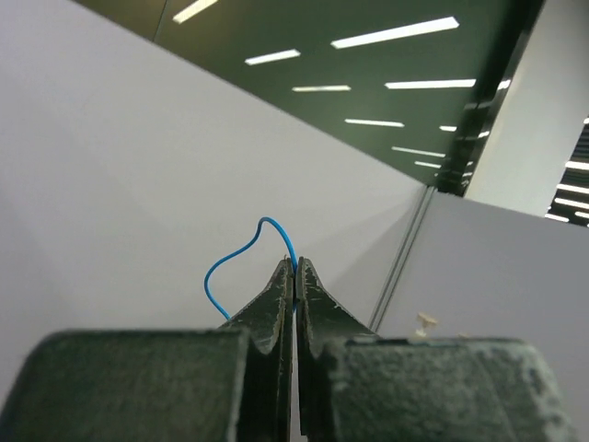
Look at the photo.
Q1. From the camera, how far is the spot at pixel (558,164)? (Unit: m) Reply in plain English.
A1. 2.10 m.

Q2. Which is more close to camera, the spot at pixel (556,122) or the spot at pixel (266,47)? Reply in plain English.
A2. That would be the spot at pixel (266,47).

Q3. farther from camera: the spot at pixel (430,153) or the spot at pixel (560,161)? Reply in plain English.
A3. The spot at pixel (560,161) is the farther one.

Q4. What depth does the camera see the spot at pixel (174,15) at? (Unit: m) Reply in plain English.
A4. Estimated at 0.89 m.

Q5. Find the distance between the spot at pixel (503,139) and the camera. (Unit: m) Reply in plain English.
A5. Its depth is about 1.74 m.

